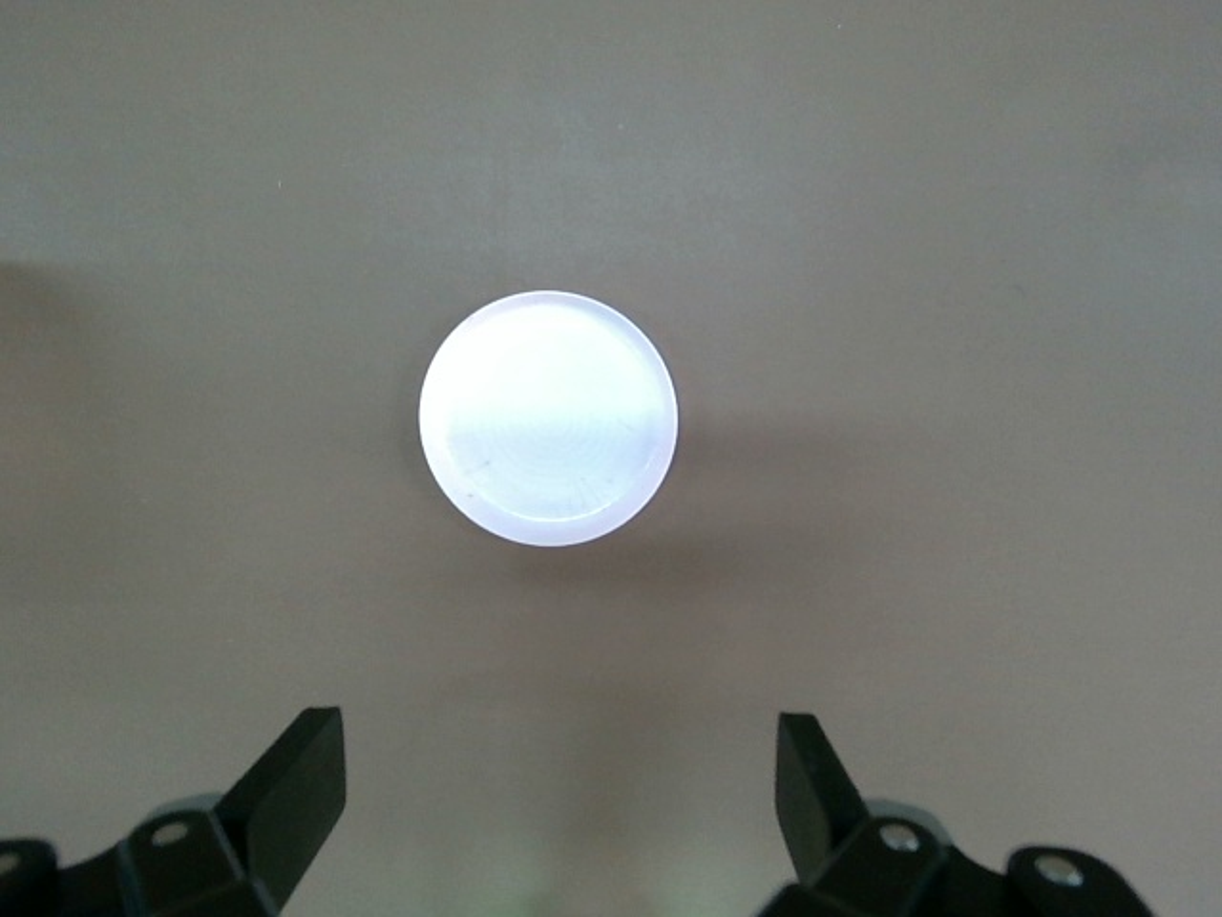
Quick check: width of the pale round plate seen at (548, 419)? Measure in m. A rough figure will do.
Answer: About 0.18 metres across.
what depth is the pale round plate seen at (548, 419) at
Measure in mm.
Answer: The depth is 541 millimetres.
